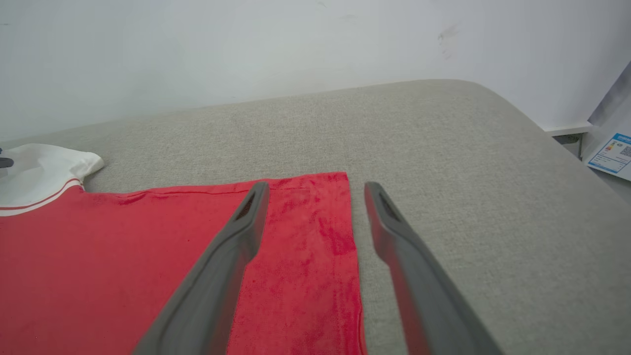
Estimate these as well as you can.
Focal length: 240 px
- Work out how far the pale wall at (197,49) is from the spot at (408,309). Report lengths in inches.
- approximately 22.2 inches
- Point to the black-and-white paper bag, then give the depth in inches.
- No black-and-white paper bag in view, so I can't say.
- Does the spot at (408,171) fall at a range of less than 22 inches from the camera? (yes/no)
- yes
